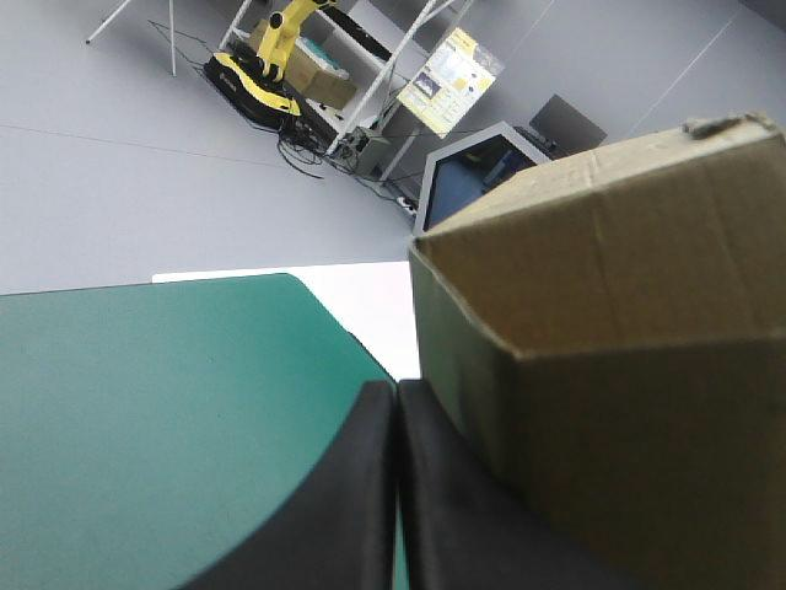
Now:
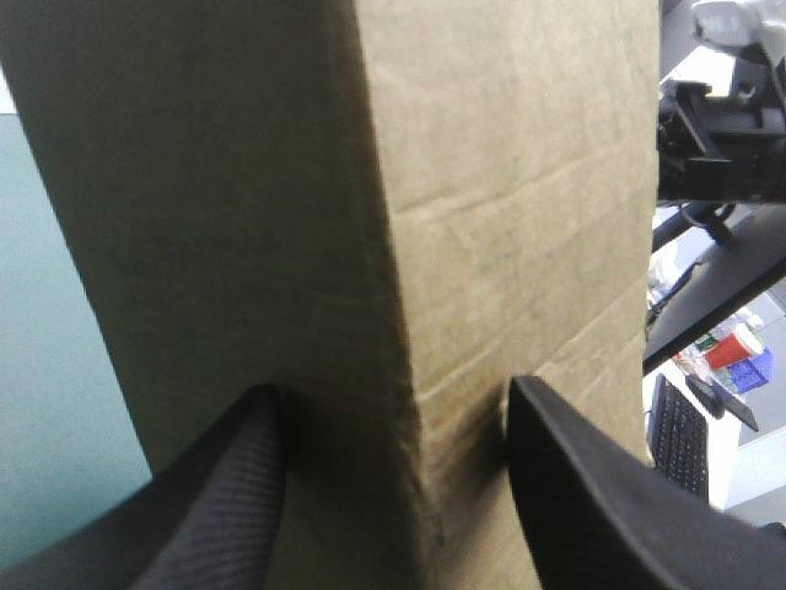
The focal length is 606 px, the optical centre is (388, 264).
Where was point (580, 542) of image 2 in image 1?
on the gripper
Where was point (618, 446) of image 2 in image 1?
on the gripper
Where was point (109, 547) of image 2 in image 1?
on the gripper
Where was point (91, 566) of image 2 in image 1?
on the gripper
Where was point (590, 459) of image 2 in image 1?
on the gripper
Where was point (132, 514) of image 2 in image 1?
on the gripper
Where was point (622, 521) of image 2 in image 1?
on the gripper
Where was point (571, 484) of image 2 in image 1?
on the gripper
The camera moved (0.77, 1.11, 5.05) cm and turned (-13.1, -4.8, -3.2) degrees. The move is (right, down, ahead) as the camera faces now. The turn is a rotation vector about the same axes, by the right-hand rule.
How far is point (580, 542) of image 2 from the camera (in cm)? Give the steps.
In image 1: it moves with the camera, so can't triangulate
Depth by eye ≈ 8.1 cm
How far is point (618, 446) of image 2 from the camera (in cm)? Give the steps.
In image 1: it moves with the camera, so can't triangulate
Depth by eye ≈ 8.9 cm
